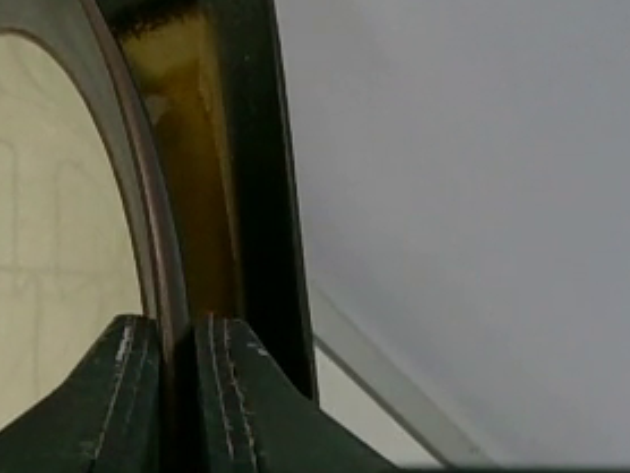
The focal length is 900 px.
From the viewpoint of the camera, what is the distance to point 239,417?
0.096 metres

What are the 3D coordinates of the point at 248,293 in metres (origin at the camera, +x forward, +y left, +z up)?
(0.204, 0.016, -0.013)

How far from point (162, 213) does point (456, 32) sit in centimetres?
23.9

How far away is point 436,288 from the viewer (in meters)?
0.460

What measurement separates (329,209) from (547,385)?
0.477 ft

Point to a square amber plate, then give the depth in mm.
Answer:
[220, 105], 216 mm

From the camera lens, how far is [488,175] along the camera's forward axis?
0.390 m

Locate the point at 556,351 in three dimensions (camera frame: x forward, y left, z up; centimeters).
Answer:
(45.7, -11.5, -5.6)

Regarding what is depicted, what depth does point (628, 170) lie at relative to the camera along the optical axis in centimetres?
36.0

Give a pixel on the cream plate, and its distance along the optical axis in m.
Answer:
(7, 270), 0.211 m

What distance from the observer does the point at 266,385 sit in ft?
0.351

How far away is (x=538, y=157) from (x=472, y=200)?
0.041 metres

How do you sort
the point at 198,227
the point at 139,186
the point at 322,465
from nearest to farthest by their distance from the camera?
1. the point at 322,465
2. the point at 139,186
3. the point at 198,227

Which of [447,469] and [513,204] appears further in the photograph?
[513,204]

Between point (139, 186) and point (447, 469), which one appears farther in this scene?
point (139, 186)

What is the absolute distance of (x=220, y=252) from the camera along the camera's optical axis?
0.690 feet

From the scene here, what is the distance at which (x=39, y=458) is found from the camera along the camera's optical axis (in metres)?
0.082

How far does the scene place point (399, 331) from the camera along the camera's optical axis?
1.631 feet

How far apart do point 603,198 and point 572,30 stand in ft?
0.258
